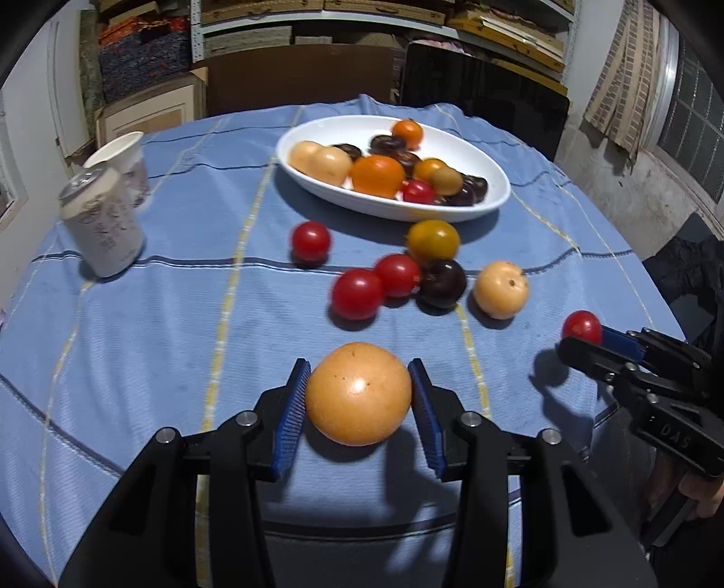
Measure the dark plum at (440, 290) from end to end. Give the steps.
Real size ≈ 3.3 cm
Opposite edges: (436, 310), (448, 260)
Size in the image = sqrt((448 - 436)^2 + (310 - 260)^2) = 51 px
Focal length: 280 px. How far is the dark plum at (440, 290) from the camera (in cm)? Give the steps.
Distance from the camera = focal length * real size / size in the image = 280 * 3.3 / 51 = 18.1 cm
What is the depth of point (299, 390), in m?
0.101
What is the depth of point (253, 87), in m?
0.878
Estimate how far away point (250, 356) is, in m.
0.151
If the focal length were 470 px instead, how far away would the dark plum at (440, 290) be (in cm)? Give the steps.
Distance from the camera = focal length * real size / size in the image = 470 * 3.3 / 51 = 30.4 cm
